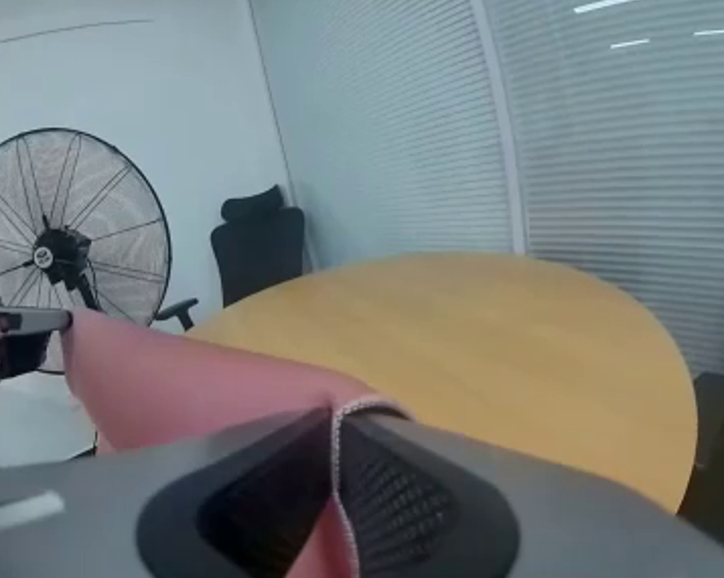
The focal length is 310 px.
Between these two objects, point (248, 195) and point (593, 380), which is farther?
point (248, 195)

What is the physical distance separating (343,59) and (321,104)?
0.715 feet

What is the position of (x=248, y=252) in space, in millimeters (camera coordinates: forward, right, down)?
(1477, -578, -182)

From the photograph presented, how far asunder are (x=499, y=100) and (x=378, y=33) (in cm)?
49.7

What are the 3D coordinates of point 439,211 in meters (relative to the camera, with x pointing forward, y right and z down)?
(0.970, 0.256, -0.250)

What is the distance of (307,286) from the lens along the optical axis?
0.910 m

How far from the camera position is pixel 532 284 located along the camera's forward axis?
24.57 inches

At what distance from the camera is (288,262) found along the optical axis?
1.464 metres

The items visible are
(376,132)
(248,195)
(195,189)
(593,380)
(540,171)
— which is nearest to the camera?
(593,380)

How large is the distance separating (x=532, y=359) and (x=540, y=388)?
0.060 metres

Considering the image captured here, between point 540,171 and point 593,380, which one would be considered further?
point 540,171

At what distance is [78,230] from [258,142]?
1.091 m

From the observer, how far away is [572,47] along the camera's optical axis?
505 millimetres

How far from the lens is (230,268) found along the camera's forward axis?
4.905 feet

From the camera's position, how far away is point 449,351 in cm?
47.2

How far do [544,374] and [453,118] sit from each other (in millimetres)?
745

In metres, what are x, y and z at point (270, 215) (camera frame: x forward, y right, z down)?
(1.484, -0.466, -0.372)

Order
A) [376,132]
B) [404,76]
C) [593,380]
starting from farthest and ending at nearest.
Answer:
[376,132] > [404,76] > [593,380]

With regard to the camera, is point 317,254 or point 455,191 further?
point 317,254

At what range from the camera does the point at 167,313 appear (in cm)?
109.2

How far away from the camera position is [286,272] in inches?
57.77

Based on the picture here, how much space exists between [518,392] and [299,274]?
1245 millimetres

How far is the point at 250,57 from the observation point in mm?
1310
